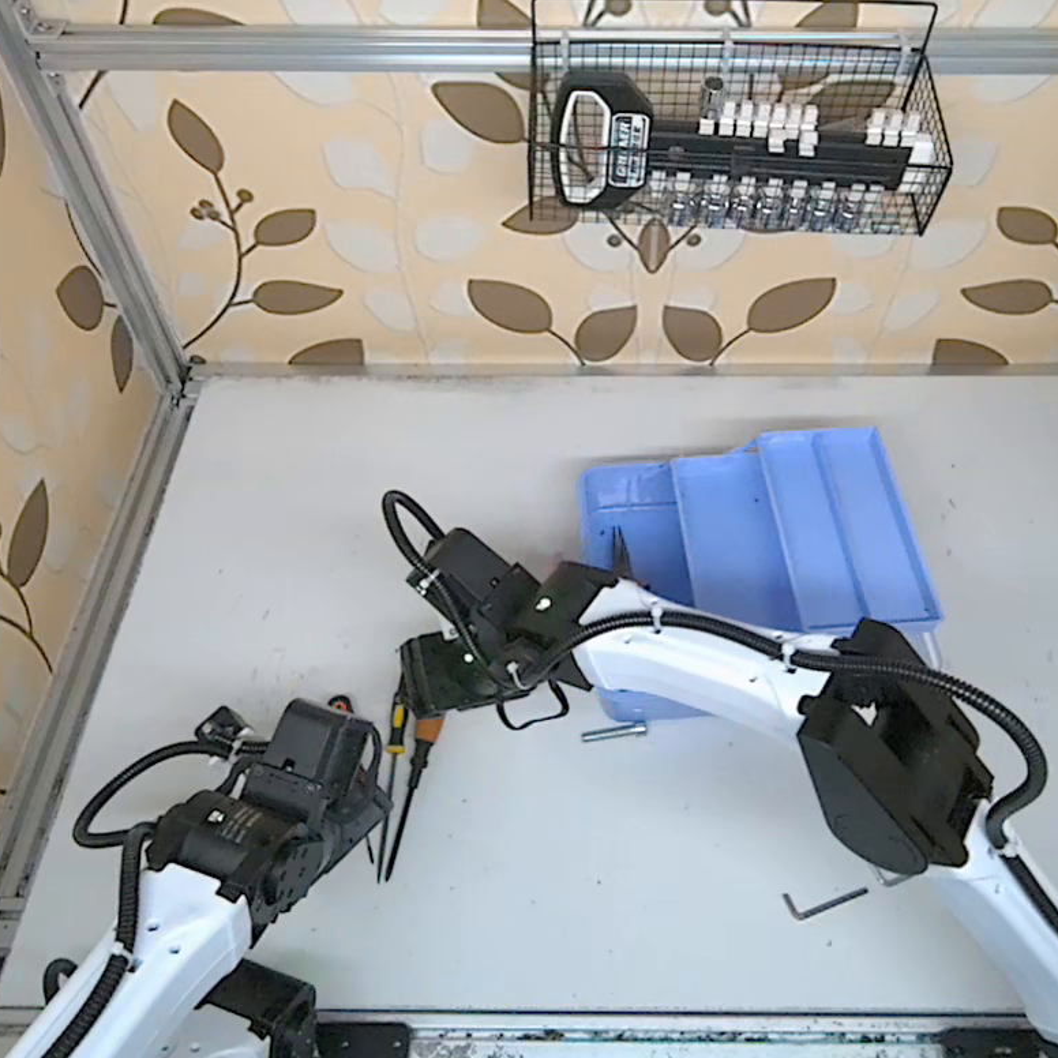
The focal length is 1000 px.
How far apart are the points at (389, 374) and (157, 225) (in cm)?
30.5
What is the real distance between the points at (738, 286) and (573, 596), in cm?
58.7
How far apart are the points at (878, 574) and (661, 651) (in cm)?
35.1
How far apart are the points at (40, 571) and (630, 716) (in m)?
0.600
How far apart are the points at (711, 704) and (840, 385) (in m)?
0.688
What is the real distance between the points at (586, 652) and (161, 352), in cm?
80.0
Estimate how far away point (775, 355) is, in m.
1.258
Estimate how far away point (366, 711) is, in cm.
94.2
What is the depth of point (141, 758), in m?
0.755
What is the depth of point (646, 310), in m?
1.200
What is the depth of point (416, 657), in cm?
82.7
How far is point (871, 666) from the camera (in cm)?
57.4
